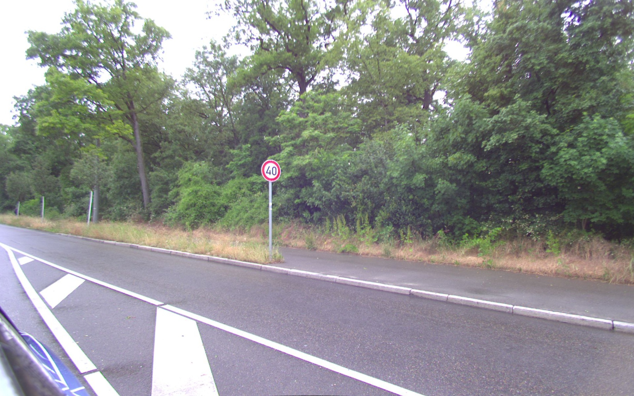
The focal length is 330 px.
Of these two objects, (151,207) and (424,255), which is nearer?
(424,255)

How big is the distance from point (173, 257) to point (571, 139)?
12208 mm

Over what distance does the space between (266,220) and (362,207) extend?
5.73m

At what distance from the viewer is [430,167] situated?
11546mm

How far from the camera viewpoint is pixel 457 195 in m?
11.6

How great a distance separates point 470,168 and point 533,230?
2561mm

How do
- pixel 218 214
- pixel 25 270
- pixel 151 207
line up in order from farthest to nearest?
1. pixel 151 207
2. pixel 218 214
3. pixel 25 270

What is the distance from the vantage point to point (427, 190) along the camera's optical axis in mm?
12234

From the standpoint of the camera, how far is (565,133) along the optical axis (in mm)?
10114

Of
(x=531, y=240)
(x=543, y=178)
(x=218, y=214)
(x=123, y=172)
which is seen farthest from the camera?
(x=123, y=172)

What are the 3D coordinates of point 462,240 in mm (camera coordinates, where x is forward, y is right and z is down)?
(11850, 5415, 1509)

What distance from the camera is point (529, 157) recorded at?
993 cm

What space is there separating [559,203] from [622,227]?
5.94ft

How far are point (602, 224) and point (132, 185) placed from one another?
32.4m

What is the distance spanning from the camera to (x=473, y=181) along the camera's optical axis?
11013mm

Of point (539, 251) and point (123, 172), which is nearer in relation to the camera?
point (539, 251)

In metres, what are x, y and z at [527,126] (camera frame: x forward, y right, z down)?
(9.24, 6.04, -1.91)

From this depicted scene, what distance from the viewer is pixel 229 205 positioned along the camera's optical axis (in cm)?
2079

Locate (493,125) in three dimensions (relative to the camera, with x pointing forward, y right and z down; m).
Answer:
(9.69, 5.35, -2.03)

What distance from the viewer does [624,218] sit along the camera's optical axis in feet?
28.3

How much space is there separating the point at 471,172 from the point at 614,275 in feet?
16.3

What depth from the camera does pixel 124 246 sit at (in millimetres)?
13419

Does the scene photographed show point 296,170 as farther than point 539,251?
Yes
